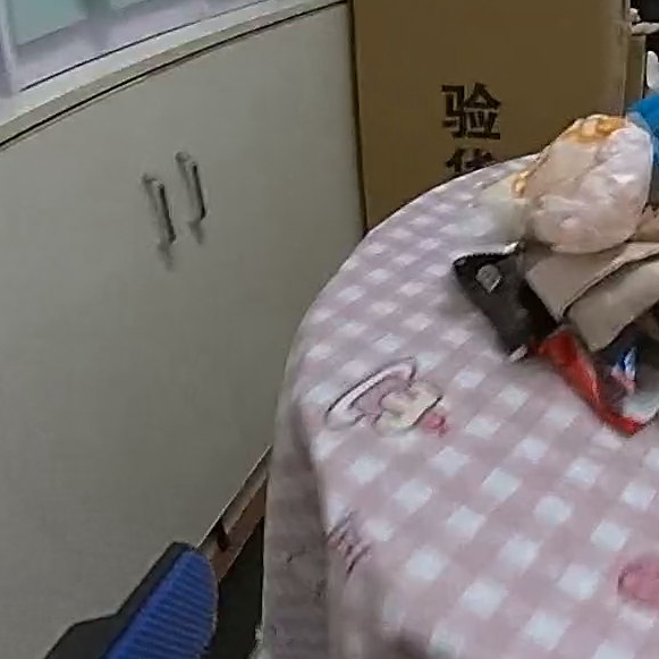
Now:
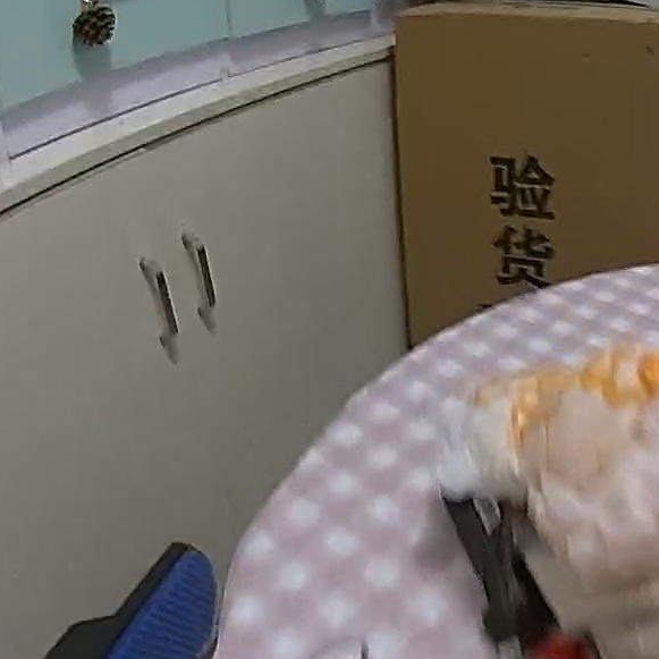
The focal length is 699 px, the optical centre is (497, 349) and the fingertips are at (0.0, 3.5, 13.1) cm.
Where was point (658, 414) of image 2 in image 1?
[608, 145]
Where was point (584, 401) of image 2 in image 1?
[564, 146]
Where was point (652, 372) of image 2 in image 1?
[604, 126]
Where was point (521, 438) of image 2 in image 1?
[521, 190]
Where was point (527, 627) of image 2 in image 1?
[529, 337]
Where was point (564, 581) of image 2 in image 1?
[556, 275]
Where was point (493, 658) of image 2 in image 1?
[506, 360]
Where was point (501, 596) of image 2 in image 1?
[508, 321]
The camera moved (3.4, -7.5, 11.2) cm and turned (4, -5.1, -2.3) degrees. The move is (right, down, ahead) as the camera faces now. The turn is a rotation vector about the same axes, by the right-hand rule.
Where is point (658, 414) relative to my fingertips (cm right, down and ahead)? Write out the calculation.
Match in image 1: (608, 145)
Lens distortion: too large to triangulate
Depth by eye: about 15.3 cm
Right of the camera = (x - centre x) * depth / focal length = (658 - 497) * 15.3 / 699 = 3.5 cm
Down from the camera = (y - centre y) * depth / focal length = (414 - 349) * 15.3 / 699 = 1.4 cm
Offset = (right, down, depth) - fingertips = (3.5, 1.4, 15.3) - (0.0, 3.5, 13.1) = (3.5, -2.1, 2.2) cm
Between the fingers? no
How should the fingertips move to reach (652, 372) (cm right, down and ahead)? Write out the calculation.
Match in image 1: (604, 126)
Lens distortion: too large to triangulate
Depth by eye: about 15.8 cm
Right of the camera = (x - centre x) * depth / focal length = (652 - 497) * 15.8 / 699 = 3.5 cm
Down from the camera = (y - centre y) * depth / focal length = (372 - 349) * 15.8 / 699 = 0.5 cm
Offset = (right, down, depth) - fingertips = (3.5, 0.5, 15.8) - (0.0, 3.5, 13.1) = (3.5, -3.0, 2.7) cm
Between the fingers? no
